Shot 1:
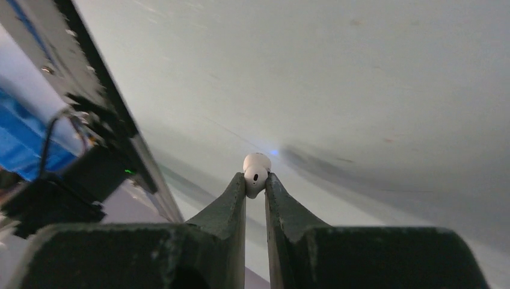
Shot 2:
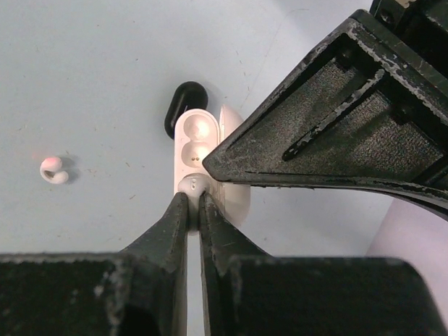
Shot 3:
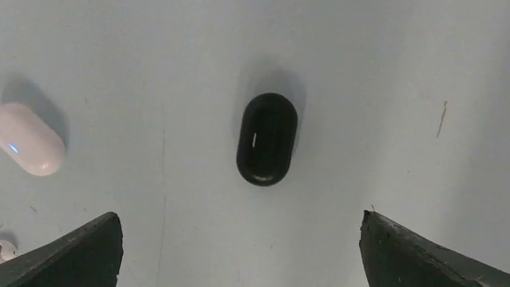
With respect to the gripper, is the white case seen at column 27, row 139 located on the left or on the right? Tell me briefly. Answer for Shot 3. Left!
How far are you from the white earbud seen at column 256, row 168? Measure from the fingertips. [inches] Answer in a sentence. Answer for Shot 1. The white earbud seen at column 256, row 168 is 0.5 in away.
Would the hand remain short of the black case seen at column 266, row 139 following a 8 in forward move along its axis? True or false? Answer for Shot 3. False
